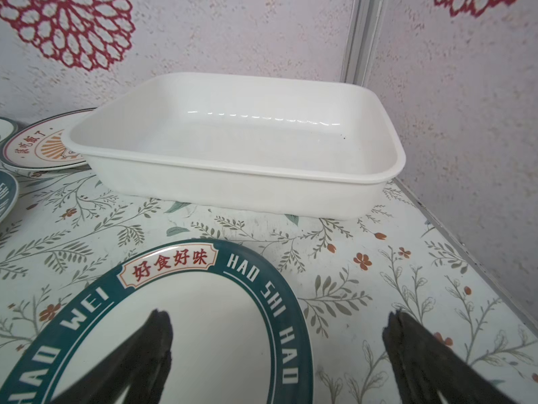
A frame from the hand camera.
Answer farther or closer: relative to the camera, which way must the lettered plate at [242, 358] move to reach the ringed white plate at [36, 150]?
farther
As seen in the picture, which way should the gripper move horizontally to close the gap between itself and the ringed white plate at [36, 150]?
left
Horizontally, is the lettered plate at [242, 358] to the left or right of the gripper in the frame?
left
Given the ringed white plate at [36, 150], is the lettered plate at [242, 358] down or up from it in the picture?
down
